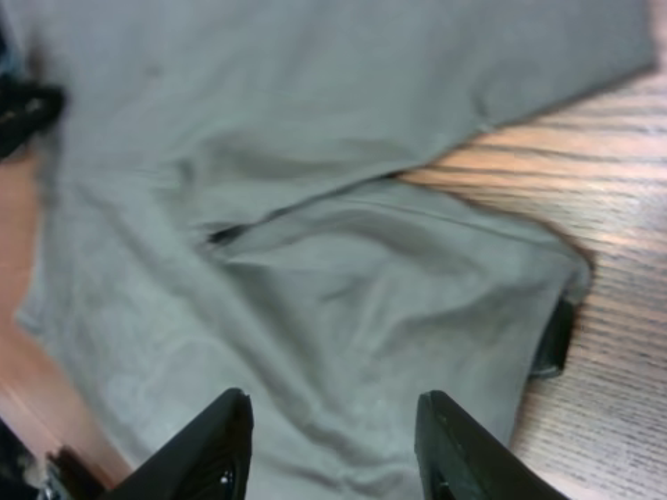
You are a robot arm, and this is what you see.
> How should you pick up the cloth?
Pinch a raised fold gently and lift slowly, in case something underneath is caught in it.
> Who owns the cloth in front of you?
I can't tell from the photo
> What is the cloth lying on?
A wood-grained surface
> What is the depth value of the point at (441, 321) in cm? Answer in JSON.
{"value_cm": 20.3}
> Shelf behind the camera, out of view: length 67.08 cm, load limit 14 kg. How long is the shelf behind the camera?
67.08 cm
